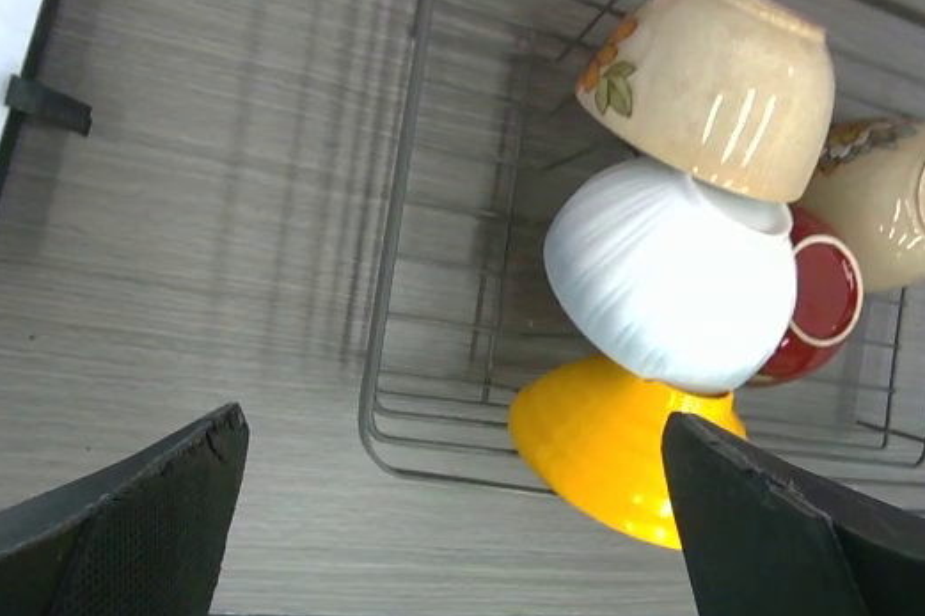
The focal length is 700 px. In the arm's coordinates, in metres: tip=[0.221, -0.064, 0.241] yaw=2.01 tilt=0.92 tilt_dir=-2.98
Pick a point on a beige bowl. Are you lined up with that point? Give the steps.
Beige bowl: pixel (714, 78)
Spot straight below the gripper: (316, 371)
Offset right in the picture ~ 0.130 m
Offset up in the picture ~ 0.118 m
Picture right, in the arm's axes = (cos(yaw), sin(yaw)) = (cos(2.01), sin(2.01)) = (-0.425, 0.905)
Picture up, in the arm's axes = (-sin(yaw), cos(yaw)) = (-0.905, -0.425)
Move = offset right * picture right + offset up * picture up = 0.130 * (-0.425, 0.905) + 0.118 * (-0.905, -0.425) = (-0.162, 0.068) m
Goal = tip + move = (0.221, -0.064) + (-0.162, 0.068) = (0.059, 0.004) m
Distance to move = sqrt((-0.162)**2 + 0.068**2) = 0.176 m
Lined up (within 0.02 m)? 0.176 >= 0.02, so no
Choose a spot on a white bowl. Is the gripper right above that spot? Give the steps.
White bowl: pixel (672, 268)
Spot straight below the gripper: (316, 371)
Offset right in the picture ~ 0.118 m
Offset up in the picture ~ 0.045 m
Picture right, in the arm's axes = (cos(yaw), sin(yaw)) = (cos(2.01), sin(2.01)) = (-0.425, 0.905)
Picture up, in the arm's axes = (-sin(yaw), cos(yaw)) = (-0.905, -0.425)
Move = offset right * picture right + offset up * picture up = 0.118 * (-0.425, 0.905) + 0.045 * (-0.905, -0.425) = (-0.091, 0.088) m
Goal = tip + move = (0.221, -0.064) + (-0.091, 0.088) = (0.130, 0.024) m
Distance to move = sqrt((-0.091)**2 + 0.088**2) = 0.127 m
Lined up (within 0.02 m)? 0.127 >= 0.02, so no
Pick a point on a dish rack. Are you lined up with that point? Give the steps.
Dish rack: pixel (498, 141)
Spot straight below the gripper: (316, 371)
Offset right in the picture ~ 0.098 m
Offset up in the picture ~ 0.127 m
Picture right, in the arm's axes = (cos(yaw), sin(yaw)) = (cos(2.01), sin(2.01)) = (-0.425, 0.905)
Picture up, in the arm's axes = (-sin(yaw), cos(yaw)) = (-0.905, -0.425)
Move = offset right * picture right + offset up * picture up = 0.098 * (-0.425, 0.905) + 0.127 * (-0.905, -0.425) = (-0.157, 0.035) m
Goal = tip + move = (0.221, -0.064) + (-0.157, 0.035) = (0.064, -0.029) m
Distance to move = sqrt((-0.157)**2 + 0.035**2) = 0.161 m
Lined up (within 0.02 m)? 0.161 >= 0.02, so no
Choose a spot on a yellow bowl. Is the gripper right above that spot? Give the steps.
Yellow bowl: pixel (588, 423)
Spot straight below the gripper: (316, 371)
Offset right in the picture ~ 0.097 m
Offset up in the picture ~ -0.018 m
Picture right, in the arm's axes = (cos(yaw), sin(yaw)) = (cos(2.01), sin(2.01)) = (-0.425, 0.905)
Picture up, in the arm's axes = (-sin(yaw), cos(yaw)) = (-0.905, -0.425)
Move = offset right * picture right + offset up * picture up = 0.097 * (-0.425, 0.905) + (-0.018) * (-0.905, -0.425) = (-0.025, 0.095) m
Goal = tip + move = (0.221, -0.064) + (-0.025, 0.095) = (0.196, 0.031) m
Distance to move = sqrt((-0.025)**2 + 0.095**2) = 0.098 m
Lined up (within 0.02 m)? 0.098 >= 0.02, so no
